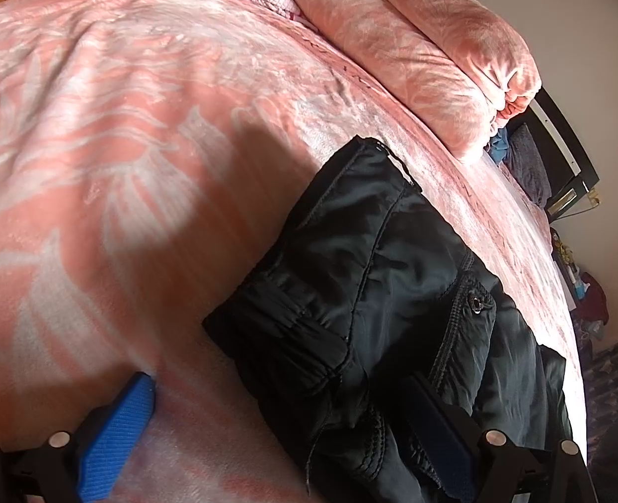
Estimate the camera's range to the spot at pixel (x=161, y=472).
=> About 7.1 cm
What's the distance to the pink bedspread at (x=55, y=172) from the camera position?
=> About 10.1 cm
